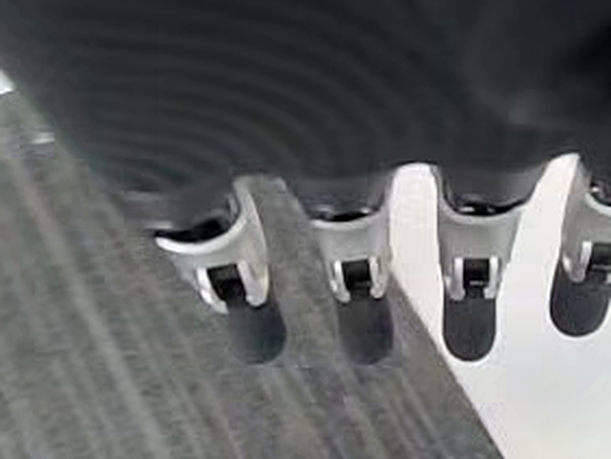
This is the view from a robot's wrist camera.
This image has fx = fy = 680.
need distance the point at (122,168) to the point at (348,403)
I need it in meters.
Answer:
Approximately 0.51 meters.
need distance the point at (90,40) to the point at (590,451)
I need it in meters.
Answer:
Approximately 0.46 meters.
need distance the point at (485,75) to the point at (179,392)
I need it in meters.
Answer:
Approximately 0.56 meters.
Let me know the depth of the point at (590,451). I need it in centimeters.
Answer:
Approximately 45 centimeters.
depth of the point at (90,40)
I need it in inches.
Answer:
Approximately 3 inches.
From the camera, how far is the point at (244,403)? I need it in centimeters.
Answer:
Approximately 59 centimeters.
